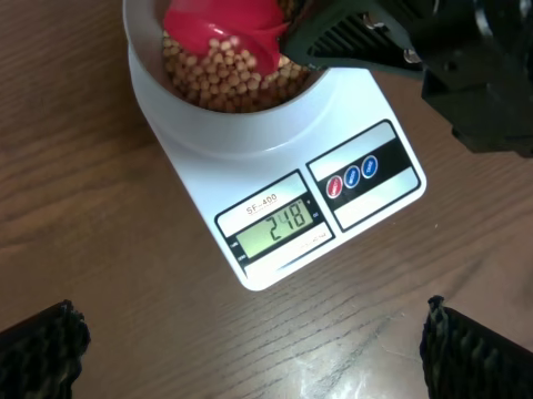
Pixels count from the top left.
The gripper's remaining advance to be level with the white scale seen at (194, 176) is 15.5cm.
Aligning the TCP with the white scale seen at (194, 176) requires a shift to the left.
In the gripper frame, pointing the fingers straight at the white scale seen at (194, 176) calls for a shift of 4.0cm left and 2.0cm down.
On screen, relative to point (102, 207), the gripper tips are lower.
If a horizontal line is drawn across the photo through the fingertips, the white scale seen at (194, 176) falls above it.
